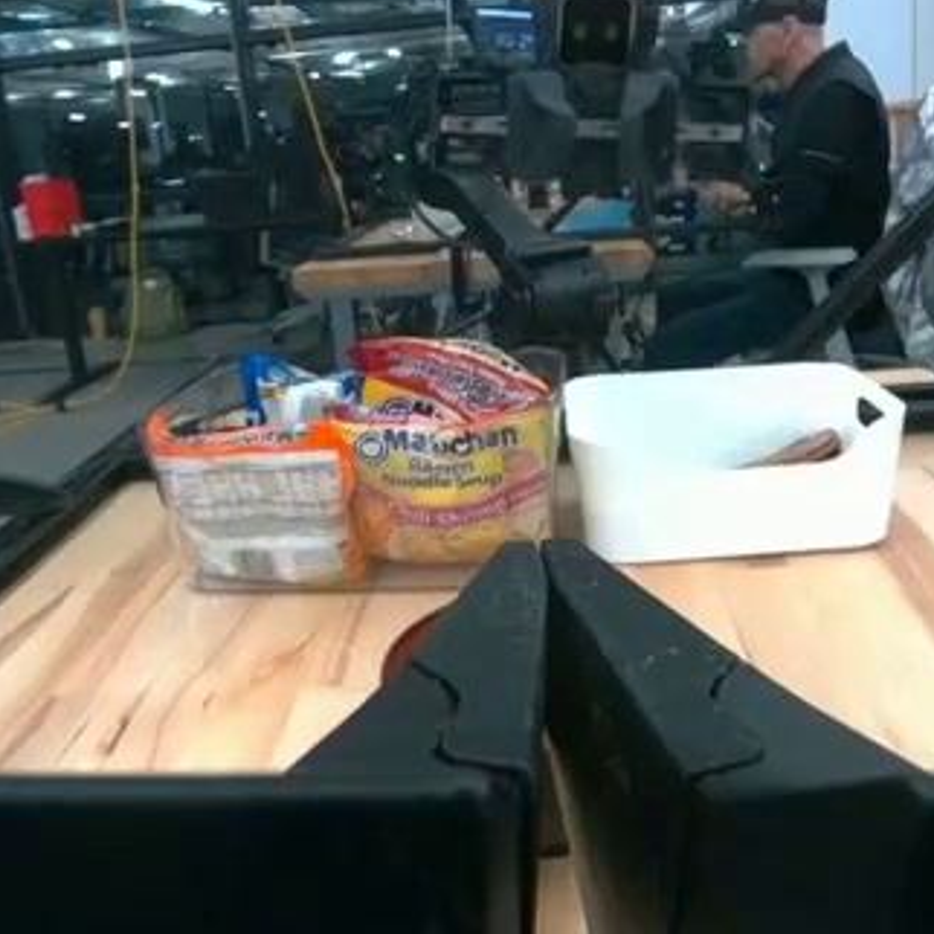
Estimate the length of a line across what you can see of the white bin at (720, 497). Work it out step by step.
Real size ≈ 19.7 cm
Edge pixels: (574, 472), (901, 450)
Size in the image = √((901 − 574)² + (472 − 450)²) = 328 px
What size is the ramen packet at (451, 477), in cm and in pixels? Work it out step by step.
Real size ≈ 14.3 cm
Edge pixels: (451, 337), (451, 561)
Size in the image = 561 − 337 = 224 px
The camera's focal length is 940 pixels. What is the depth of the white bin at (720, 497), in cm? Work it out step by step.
Distance from the camera = focal length × real size / size in the image = 940 × 19.7 / 328 = 56.5 cm
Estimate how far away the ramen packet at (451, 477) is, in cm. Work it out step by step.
Distance from the camera = focal length × real size / size in the image = 940 × 14.3 / 224 = 60.0 cm
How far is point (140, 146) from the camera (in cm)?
439.9
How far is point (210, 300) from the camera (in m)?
4.536
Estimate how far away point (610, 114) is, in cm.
54.5
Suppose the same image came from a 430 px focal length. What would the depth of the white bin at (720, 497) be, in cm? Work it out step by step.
Distance from the camera = focal length × real size / size in the image = 430 × 19.7 / 328 = 25.8 cm
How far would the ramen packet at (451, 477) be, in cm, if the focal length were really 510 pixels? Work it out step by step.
Distance from the camera = focal length × real size / size in the image = 510 × 14.3 / 224 = 32.6 cm
